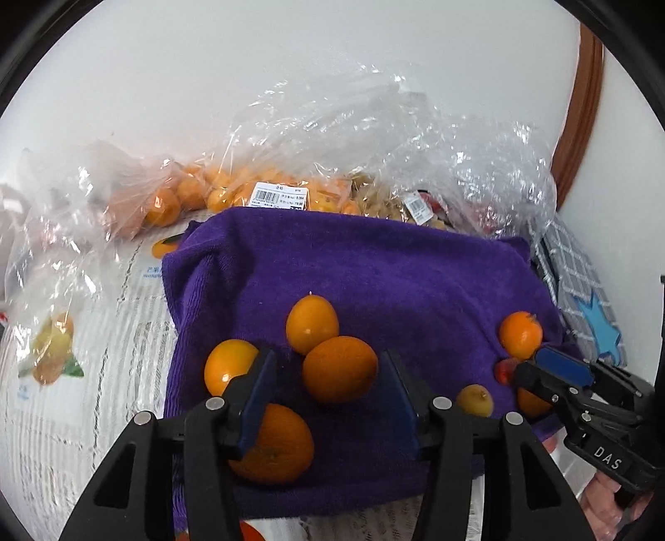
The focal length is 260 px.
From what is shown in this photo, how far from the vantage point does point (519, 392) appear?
0.15 meters

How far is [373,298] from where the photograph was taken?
0.20 m

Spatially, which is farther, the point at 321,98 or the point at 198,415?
the point at 321,98

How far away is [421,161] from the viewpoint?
0.909 feet

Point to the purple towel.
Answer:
(373, 270)

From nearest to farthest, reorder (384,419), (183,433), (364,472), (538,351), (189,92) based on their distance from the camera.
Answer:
1. (183,433)
2. (364,472)
3. (384,419)
4. (538,351)
5. (189,92)

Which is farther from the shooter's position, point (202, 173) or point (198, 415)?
point (202, 173)

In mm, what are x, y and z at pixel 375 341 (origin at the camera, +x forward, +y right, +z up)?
(172, 33, -37)

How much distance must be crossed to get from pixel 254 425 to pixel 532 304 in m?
0.29

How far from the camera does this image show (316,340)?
141 millimetres

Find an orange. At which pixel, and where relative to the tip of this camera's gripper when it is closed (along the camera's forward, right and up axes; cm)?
(340,369), offset (-1.5, 0.6, -0.3)

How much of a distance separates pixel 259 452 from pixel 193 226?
0.671 ft

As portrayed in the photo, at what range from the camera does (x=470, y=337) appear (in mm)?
188

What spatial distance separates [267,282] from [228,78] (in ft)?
0.87

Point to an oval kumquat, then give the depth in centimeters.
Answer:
[311,323], 14.3 centimeters

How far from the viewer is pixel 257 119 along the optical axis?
234 mm

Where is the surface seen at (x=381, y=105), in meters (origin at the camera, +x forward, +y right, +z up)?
(0.260, 0.067, 0.233)

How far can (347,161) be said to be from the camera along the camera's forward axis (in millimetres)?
276

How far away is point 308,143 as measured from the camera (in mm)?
259

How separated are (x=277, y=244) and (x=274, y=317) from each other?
67mm
